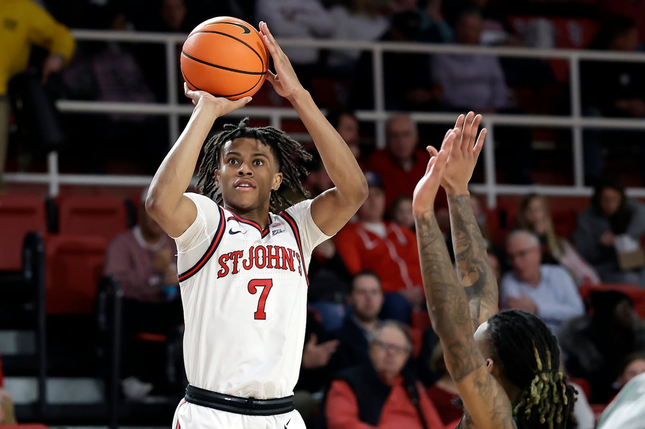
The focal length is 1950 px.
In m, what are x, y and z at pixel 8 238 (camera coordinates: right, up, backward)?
(-2.26, -0.18, -14.02)

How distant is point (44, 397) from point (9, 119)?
14.3ft

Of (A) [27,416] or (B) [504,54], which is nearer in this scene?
(A) [27,416]

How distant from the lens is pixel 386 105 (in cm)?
1814

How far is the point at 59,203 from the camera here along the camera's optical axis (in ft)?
48.2

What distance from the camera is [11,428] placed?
380 inches

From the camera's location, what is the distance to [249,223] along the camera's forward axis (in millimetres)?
7320

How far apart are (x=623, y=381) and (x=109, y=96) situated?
17.9ft

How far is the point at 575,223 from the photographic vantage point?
17266mm

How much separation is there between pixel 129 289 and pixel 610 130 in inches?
305

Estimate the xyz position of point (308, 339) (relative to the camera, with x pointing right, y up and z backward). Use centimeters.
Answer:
(-9, -81, -1256)

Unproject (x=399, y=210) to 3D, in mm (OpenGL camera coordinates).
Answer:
(601, 33, -15258)

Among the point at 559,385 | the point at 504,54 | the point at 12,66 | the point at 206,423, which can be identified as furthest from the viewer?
the point at 504,54

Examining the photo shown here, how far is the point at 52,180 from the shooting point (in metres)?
15.0

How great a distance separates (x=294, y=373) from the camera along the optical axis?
7148 mm

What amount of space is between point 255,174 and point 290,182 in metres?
0.72

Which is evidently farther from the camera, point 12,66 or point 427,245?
point 12,66

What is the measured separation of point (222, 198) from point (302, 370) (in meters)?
5.11

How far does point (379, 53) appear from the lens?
16781mm

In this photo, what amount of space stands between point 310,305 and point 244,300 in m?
6.28

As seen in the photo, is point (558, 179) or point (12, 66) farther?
point (558, 179)

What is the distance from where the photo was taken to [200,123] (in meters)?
6.84

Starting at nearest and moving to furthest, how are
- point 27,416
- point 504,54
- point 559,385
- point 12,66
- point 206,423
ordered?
point 559,385 → point 206,423 → point 27,416 → point 12,66 → point 504,54
